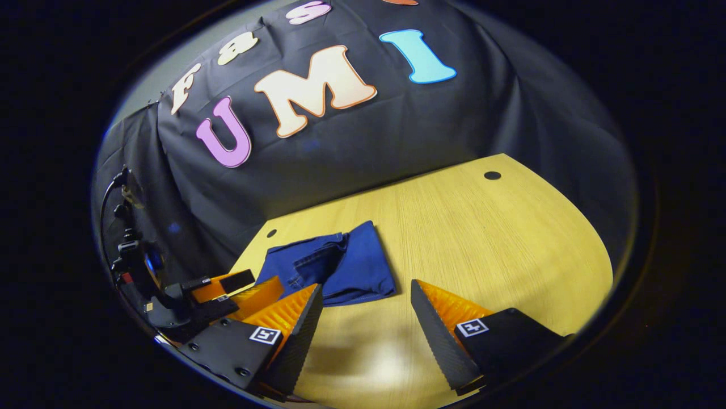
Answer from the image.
Prompt: Tell me the distance between the spot at pixel x=435, y=318 and the jeans at x=334, y=267. In cm, please. No need to be exact. Reply in plain English.
Response: Close to 30 cm.

Prompt: In this photo, does the spot at pixel x=478, y=238 lie less than 10 cm from the point the shot was taken from?
Response: no

Prompt: If I drew a straight line from the spot at pixel x=365, y=278 to the spot at pixel x=363, y=146, how long would it be (cm)? No need to be exact. Reply in plain English.
Response: 46 cm or so.

Prompt: What's the distance from my viewpoint to the spot at pixel x=365, y=278 (cm)? No need to be exact. Reply in plain English.
Response: Somewhere near 31 cm.

